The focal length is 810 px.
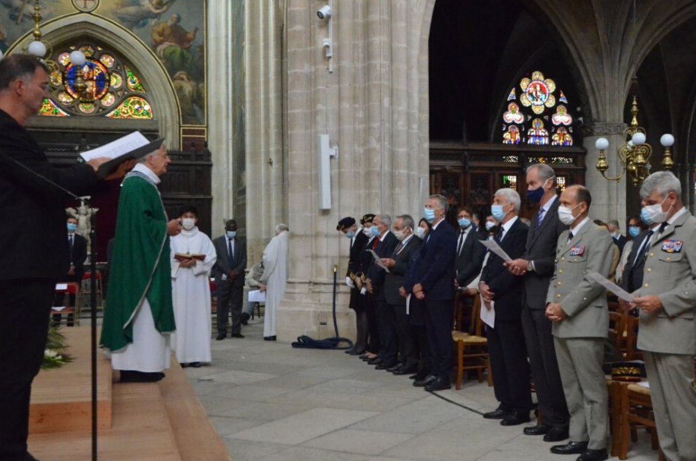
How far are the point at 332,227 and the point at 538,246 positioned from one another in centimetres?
567

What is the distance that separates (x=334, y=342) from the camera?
34.9ft

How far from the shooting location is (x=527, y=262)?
5.54 meters

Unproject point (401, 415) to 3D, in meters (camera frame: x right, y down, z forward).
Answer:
(0.43, 1.47, 6.43)

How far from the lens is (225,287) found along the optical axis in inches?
467

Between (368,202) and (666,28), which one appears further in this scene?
(666,28)

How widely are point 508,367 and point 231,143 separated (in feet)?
55.3

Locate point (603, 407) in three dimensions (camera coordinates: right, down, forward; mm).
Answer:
(1589, 1099, 4940)

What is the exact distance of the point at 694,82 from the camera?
2270cm

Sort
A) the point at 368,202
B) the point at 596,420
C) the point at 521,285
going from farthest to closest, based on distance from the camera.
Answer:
the point at 368,202
the point at 521,285
the point at 596,420

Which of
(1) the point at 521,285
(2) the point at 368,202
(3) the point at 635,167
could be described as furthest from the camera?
(3) the point at 635,167

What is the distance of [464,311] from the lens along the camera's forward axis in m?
8.56

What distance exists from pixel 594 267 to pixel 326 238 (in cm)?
640

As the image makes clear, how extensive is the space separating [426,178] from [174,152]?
1213 cm

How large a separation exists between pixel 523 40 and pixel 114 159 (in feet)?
66.3

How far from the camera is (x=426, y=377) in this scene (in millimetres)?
7989

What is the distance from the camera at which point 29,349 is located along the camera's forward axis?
10.2 feet

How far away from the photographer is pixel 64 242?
128 inches

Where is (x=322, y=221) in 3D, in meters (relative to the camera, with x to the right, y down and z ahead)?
(-0.35, -0.13, 11.10)

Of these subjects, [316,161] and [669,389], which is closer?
[669,389]

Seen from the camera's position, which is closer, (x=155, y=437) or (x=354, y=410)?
(x=155, y=437)

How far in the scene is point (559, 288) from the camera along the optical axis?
5053mm

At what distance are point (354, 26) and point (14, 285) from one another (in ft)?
28.4
